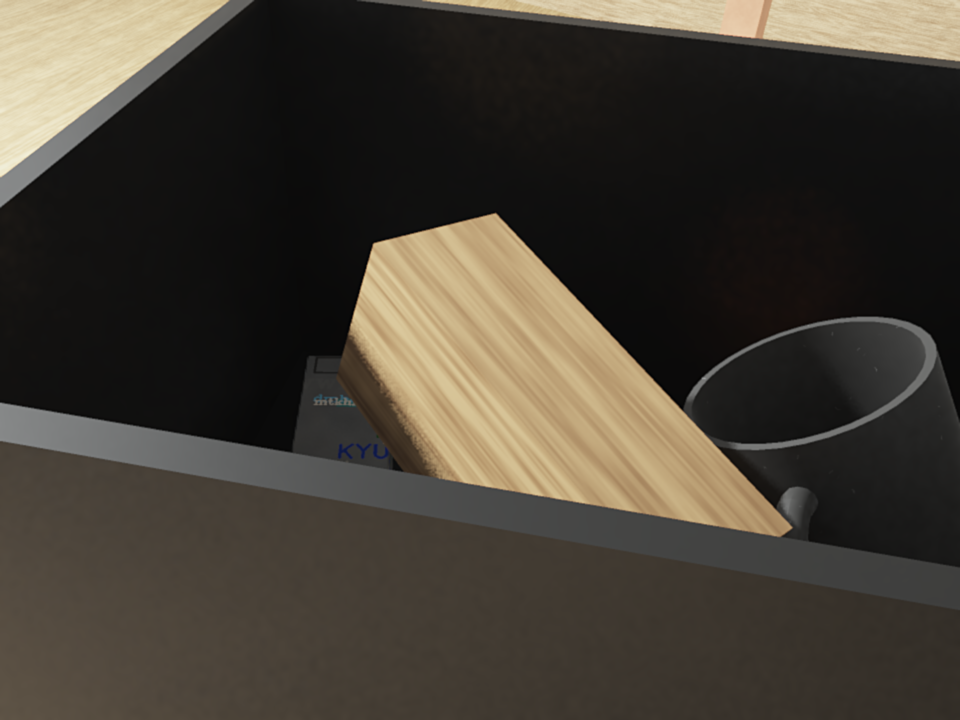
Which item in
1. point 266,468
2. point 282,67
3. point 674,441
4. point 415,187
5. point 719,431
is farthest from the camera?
point 415,187

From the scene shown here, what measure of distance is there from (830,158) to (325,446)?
0.908ft

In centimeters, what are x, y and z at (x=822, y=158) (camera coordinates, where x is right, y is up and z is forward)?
(16.0, 9.4, 40.7)

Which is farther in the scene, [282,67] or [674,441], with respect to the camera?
[282,67]

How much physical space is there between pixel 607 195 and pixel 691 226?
4.6 centimetres

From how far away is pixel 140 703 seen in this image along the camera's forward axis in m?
0.242

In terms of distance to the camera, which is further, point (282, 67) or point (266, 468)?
point (282, 67)

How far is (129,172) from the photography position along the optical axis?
31.2cm

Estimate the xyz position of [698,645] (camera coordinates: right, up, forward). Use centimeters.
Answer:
(4.5, -5.9, 17.9)

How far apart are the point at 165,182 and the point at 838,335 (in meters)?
0.262

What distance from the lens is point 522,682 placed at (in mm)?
200

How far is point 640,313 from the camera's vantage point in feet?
1.576

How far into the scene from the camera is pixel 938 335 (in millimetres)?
455

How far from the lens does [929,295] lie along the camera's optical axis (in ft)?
1.449

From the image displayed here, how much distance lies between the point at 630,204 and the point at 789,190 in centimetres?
7.6

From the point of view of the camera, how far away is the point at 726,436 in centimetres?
32.7

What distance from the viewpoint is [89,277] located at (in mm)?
297

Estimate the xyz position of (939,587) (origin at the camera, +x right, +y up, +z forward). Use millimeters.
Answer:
(86, -42, 162)

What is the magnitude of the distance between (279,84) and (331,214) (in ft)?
0.243

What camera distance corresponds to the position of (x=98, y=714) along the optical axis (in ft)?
0.824

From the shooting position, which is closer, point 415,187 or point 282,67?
point 282,67

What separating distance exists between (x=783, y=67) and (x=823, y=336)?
137 millimetres

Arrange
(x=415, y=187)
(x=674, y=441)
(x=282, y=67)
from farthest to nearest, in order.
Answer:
(x=415, y=187), (x=282, y=67), (x=674, y=441)
